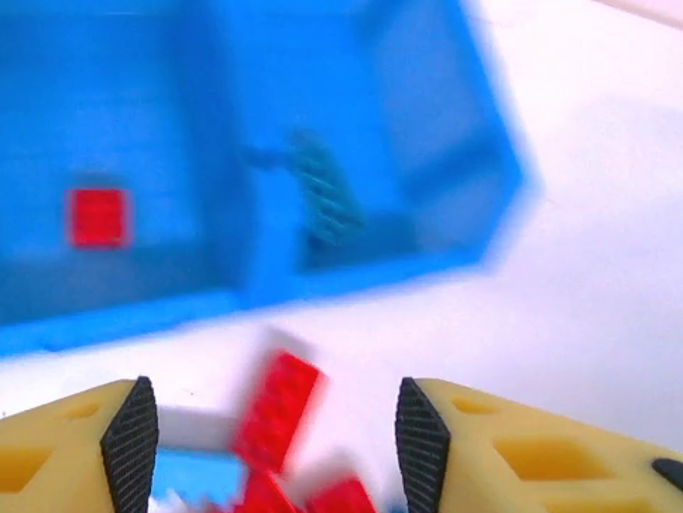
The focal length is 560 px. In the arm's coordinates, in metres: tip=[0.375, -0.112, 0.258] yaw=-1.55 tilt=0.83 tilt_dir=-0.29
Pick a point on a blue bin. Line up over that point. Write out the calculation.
Blue bin: pixel (240, 52)
Spot straight below the gripper: (141, 397)
Offset right in the image ~ 0.029 m
Offset up in the image ~ 0.164 m
Image right, in the arm's axes = (cos(yaw), sin(yaw)) = (cos(-1.55), sin(-1.55)) = (0.021, -1.000)
Image up, in the arm's axes = (-sin(yaw), cos(yaw)) = (1.000, 0.021)
Move = offset right * image right + offset up * image up = 0.029 * (0.021, -1.000) + 0.164 * (1.000, 0.021) = (0.165, -0.026) m
Goal = tip + move = (0.375, -0.112) + (0.165, -0.026) = (0.540, -0.138) m
Length of the move = sqrt(0.165**2 + (-0.026)**2) = 0.167 m
Lined up to begin with (within 0.02 m)? 0.167 >= 0.02, so no
